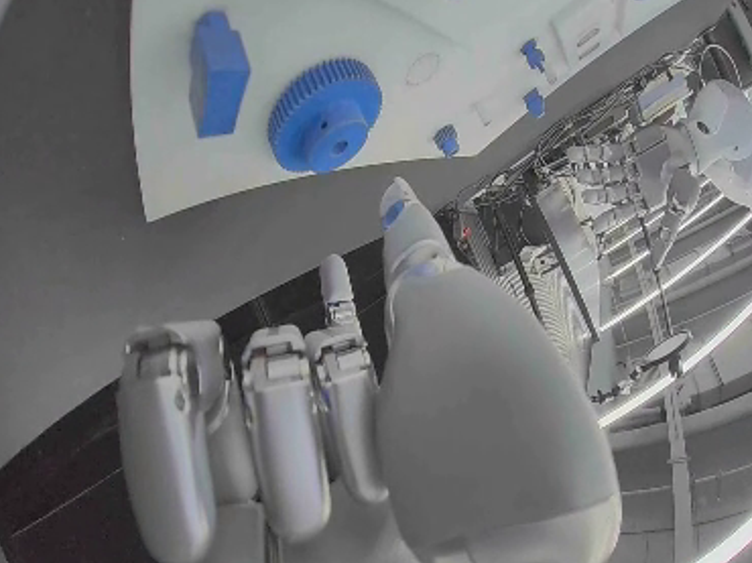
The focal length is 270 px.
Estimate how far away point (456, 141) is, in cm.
23.6
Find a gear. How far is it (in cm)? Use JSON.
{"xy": [328, 114], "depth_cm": 10.8}
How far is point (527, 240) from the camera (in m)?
1.490
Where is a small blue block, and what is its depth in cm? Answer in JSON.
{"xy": [216, 72], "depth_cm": 4.9}
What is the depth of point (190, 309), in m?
0.229
